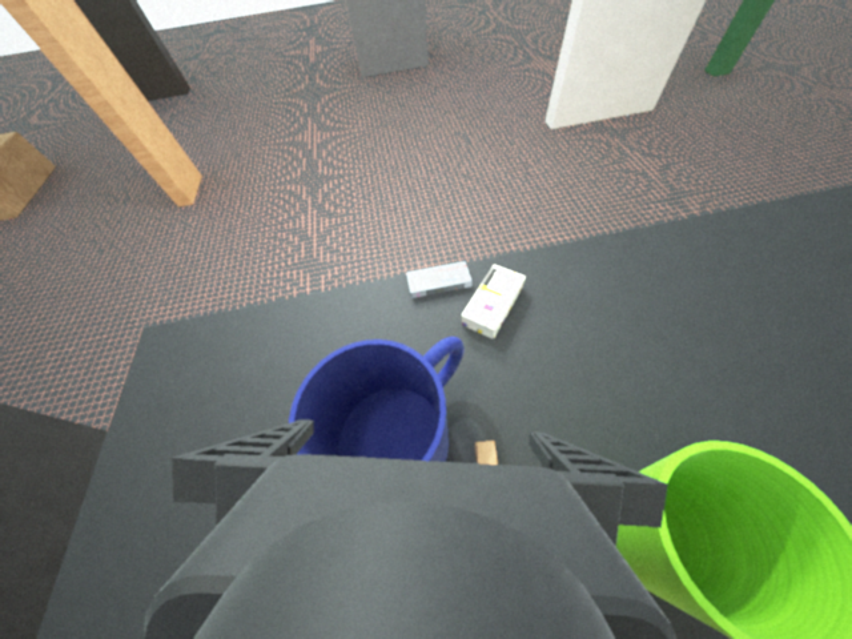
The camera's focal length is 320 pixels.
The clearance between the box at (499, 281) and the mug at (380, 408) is 46 mm.
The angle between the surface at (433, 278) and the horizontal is 0°.
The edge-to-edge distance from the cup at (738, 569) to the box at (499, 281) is 133 mm.
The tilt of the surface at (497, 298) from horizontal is 0°.
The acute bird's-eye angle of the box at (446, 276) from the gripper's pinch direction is 13°.
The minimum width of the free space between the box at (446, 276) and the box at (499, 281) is 12 mm.
